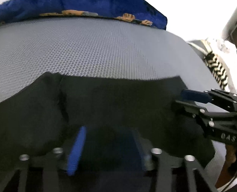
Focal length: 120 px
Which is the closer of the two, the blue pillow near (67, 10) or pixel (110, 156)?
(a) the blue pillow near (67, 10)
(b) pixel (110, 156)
b
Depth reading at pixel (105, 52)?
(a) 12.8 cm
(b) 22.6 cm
b
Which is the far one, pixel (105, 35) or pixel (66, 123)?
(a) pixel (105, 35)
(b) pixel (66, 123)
a
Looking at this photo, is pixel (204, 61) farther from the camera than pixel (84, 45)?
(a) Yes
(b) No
a
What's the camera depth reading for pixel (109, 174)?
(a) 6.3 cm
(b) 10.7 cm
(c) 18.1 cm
b
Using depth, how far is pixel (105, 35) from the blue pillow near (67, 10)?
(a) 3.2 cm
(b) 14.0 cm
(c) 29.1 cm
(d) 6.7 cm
b
